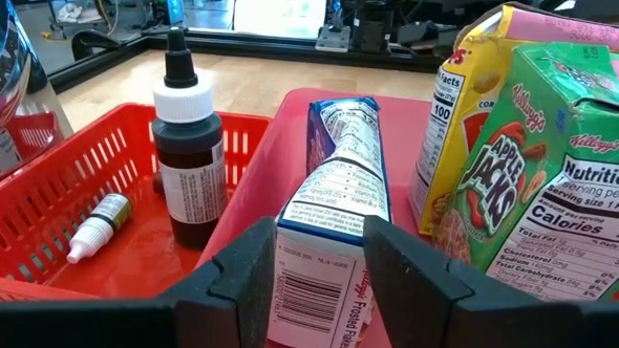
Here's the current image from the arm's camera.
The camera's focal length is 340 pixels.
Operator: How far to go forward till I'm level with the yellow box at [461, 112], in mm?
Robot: approximately 76 mm
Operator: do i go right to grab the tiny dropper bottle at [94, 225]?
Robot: no
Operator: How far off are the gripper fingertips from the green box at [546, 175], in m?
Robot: approximately 0.072 m
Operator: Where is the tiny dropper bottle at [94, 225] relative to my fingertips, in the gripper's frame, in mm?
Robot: left 118 mm, then down 41 mm, then forward 71 mm
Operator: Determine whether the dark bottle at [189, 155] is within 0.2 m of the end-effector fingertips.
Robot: yes
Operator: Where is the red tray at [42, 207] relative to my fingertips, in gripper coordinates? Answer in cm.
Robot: left 13.7 cm, then down 2.4 cm, then forward 6.1 cm
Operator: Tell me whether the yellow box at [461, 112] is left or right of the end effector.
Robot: right
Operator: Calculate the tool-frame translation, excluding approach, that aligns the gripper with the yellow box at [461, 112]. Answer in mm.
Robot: right 79 mm, then up 23 mm
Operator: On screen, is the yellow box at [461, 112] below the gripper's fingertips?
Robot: no
